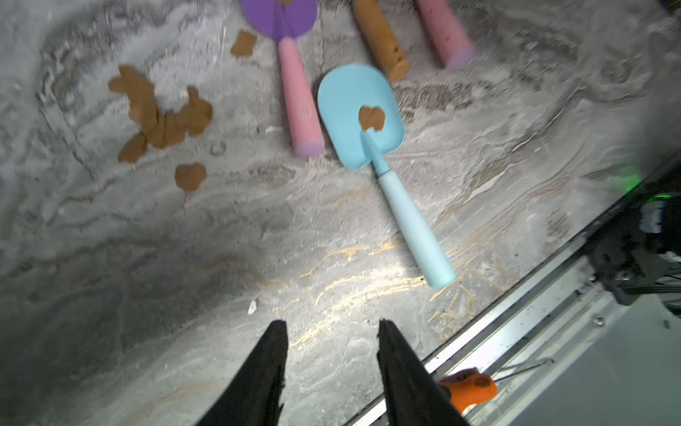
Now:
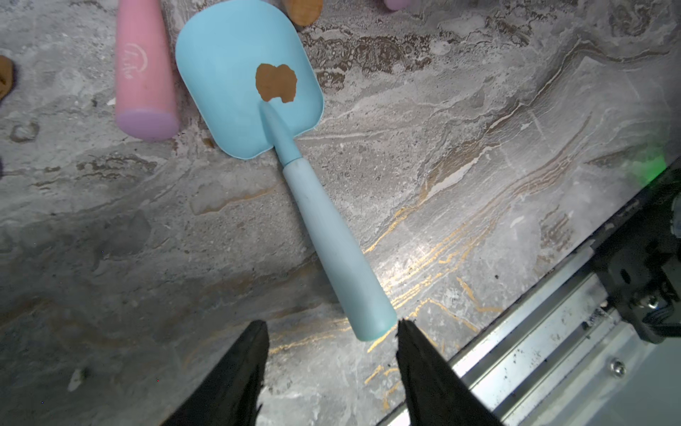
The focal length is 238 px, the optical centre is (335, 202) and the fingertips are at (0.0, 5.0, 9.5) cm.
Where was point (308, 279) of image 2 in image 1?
[391, 250]
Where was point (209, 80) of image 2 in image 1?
[335, 117]
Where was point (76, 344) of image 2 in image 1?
[252, 285]
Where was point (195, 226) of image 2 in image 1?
[321, 213]
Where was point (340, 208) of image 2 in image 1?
[413, 204]
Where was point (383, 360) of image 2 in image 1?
[439, 307]
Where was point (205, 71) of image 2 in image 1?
[331, 110]
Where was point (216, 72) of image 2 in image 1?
[338, 111]
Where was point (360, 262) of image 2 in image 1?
[431, 237]
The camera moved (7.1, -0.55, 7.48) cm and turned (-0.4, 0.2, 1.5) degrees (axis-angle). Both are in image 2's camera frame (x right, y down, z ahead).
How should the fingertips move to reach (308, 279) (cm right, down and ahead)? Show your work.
Same point in image 1: (391, 250)
Lens distortion: small
Corrected for the turn = (391, 250) rotated by (0.4, -0.2, -1.5) degrees = (391, 247)
Parallax in x = 391 − 308 = 83 px
Pixels from centre = 391 − 335 = 56 px
Depth = (focal length × move right − pixels from centre × move ahead) ÷ parallax = (238 × 7.1 − 56 × 7.48) ÷ 83 = (1689.8 − 418.88) ÷ 83 = 1270.92 ÷ 83 = 15.3 cm
Right of the camera ≈ -1.7 cm
Down from the camera ≈ 4.6 cm
From the fingertips = (right, down, depth) − fingertips = (-1.7, 4.6, 15.3) − (0.0, 5.0, 9.5) = (-1.7, -0.4, 5.8) cm
Between the fingers? no
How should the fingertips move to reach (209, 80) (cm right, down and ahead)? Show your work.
Same point in image 1: (335, 117)
Lens distortion: small
Corrected for the turn = (335, 117) rotated by (0.4, -0.2, -1.5) degrees = (332, 115)
Parallax in x = 332 − 209 = 123 px
Pixels from centre = 332 − 335 = -3 px
Depth = (focal length × move right − pixels from centre × move ahead) ÷ parallax = (238 × 7.1 − (-3) × 7.48) ÷ 123 = (1689.8 − (-22.44)) ÷ 123 = 1712.24 ÷ 123 = 13.9 cm
Right of the camera ≈ -7.3 cm
Down from the camera ≈ -6.6 cm
From the fingertips = (right, down, depth) − fingertips = (-7.3, -6.6, 13.9) − (0.0, 5.0, 9.5) = (-7.3, -11.6, 4.4) cm
Between the fingers? no
